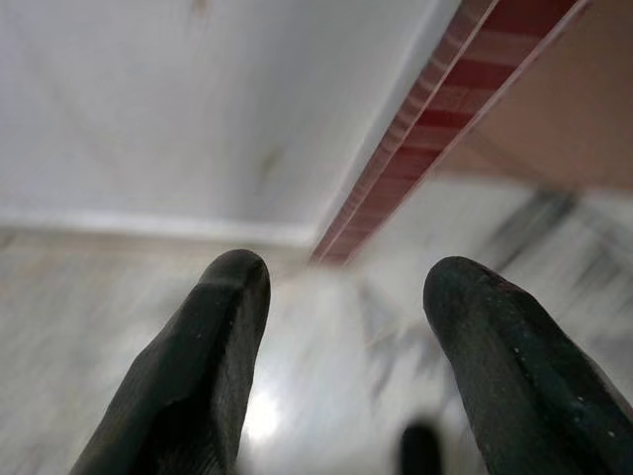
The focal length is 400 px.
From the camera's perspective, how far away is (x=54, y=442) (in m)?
0.585

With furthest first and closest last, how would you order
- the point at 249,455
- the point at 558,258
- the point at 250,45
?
the point at 558,258 → the point at 249,455 → the point at 250,45

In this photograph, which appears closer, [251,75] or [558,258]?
[251,75]

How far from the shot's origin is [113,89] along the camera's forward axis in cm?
34.9

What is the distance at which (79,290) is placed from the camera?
65.8cm

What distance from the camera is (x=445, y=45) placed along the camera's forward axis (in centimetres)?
26.9

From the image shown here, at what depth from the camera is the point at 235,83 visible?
34.2 cm

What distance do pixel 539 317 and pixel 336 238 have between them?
54.0cm

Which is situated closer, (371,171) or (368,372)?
(371,171)

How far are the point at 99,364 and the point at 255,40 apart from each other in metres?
0.563

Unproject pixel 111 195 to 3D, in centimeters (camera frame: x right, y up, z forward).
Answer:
(-28.0, 5.6, 53.8)

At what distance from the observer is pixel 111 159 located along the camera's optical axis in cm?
45.7

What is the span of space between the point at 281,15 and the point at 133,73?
140mm

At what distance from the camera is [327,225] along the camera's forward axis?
0.593 meters

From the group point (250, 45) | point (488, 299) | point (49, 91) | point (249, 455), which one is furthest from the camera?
point (249, 455)

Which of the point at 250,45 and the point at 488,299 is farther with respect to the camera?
the point at 250,45

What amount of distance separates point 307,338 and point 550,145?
2.442ft

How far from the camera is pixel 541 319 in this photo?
0.227ft

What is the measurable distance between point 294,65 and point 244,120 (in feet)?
0.285

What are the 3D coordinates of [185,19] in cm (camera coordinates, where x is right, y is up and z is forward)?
(-9.5, 15.3, 28.1)

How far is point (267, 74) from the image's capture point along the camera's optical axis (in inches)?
13.06

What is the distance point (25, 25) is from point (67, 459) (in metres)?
0.579

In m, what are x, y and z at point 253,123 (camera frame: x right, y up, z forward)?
(-0.065, 0.111, 0.393)
